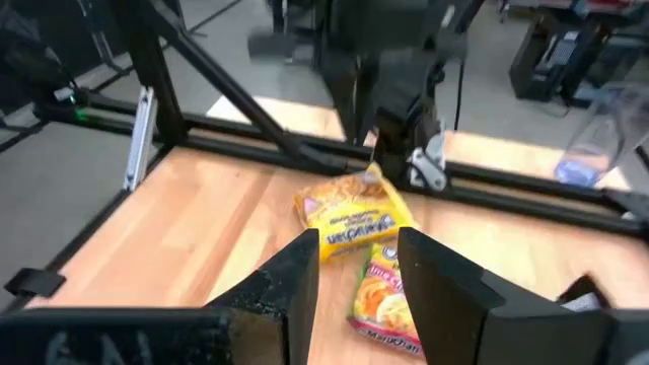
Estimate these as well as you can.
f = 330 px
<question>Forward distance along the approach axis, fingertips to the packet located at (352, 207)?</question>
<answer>29.4 centimeters</answer>
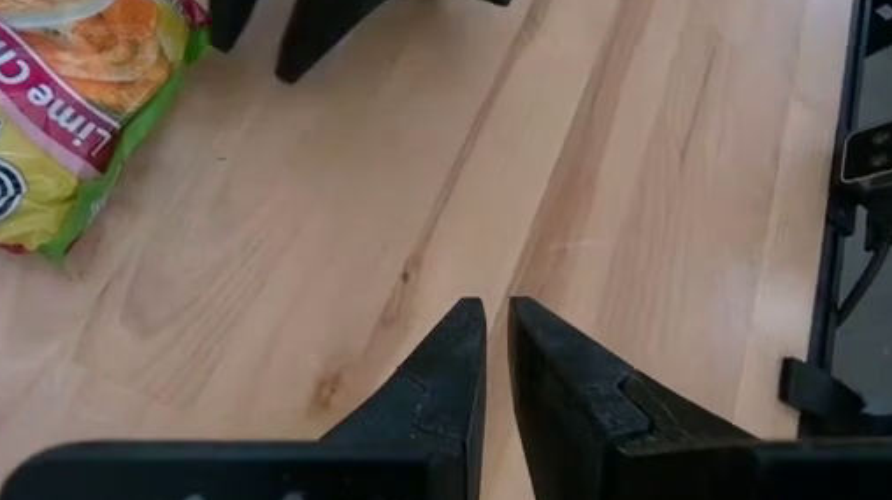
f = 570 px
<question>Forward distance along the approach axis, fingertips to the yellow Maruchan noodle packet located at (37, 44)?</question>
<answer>9.0 centimeters</answer>
